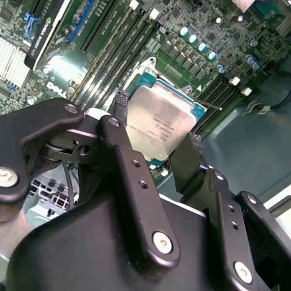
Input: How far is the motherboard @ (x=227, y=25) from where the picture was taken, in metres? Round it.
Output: 0.26
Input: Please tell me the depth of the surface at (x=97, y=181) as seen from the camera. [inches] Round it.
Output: 4
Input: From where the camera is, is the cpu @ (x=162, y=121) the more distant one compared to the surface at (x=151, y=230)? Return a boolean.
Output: True
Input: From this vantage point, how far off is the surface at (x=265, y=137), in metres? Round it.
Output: 0.24
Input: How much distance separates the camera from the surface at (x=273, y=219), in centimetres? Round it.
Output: 11
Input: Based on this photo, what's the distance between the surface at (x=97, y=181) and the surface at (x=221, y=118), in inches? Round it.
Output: 10
